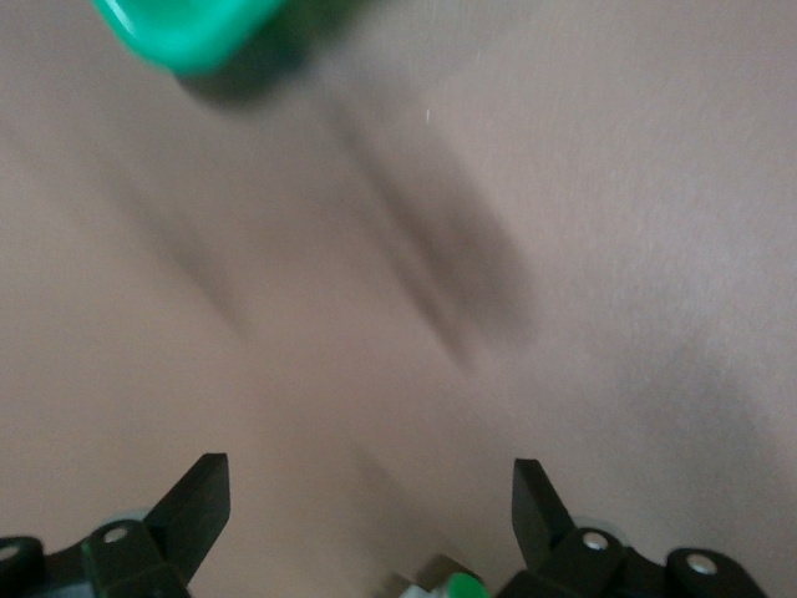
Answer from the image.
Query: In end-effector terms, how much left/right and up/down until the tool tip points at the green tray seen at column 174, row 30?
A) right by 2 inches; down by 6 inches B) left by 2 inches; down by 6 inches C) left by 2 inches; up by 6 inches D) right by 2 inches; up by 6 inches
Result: C) left by 2 inches; up by 6 inches
